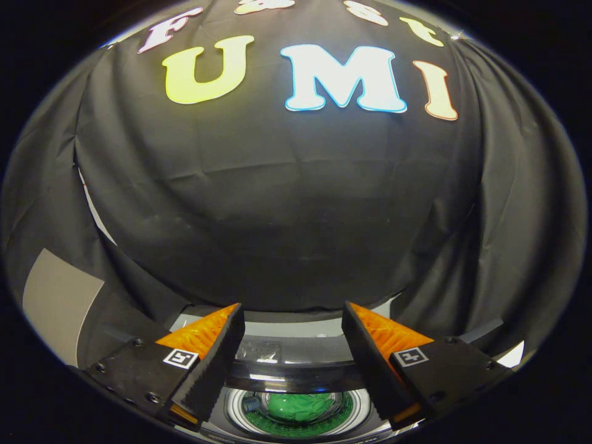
the square marker tag at (180,358) distance from viewpoint: 6 centimetres
the draped black cloth wall at (291,216) depth (from camera): 68 centimetres
distance the square marker tag at (180,358) to the draped black cloth wall at (291,216): 63 centimetres
the spot at pixel (151,156) distance from the spot at pixel (232,141): 32 centimetres
the spot at pixel (178,179) camera distance: 61 centimetres
